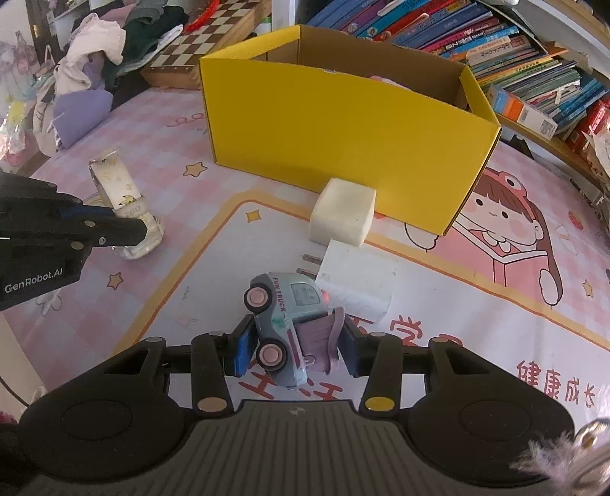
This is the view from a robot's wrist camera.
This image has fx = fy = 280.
(1) I'd like the distance from the camera to the spot at pixel (x=190, y=293).
Solution: 7.7 inches
(2) Tell me the distance between the spot at pixel (x=190, y=293) and the spot at pixel (x=114, y=40).
Solution: 20.2 inches
(3) checking depth order, the spot at pixel (x=307, y=56) or the spot at pixel (x=91, y=189) nearer the camera?
Solution: The spot at pixel (x=91, y=189)
(4) Compute the depth difference, the spot at pixel (x=114, y=40) minus the spot at pixel (x=215, y=339).
Solution: 9.4 inches
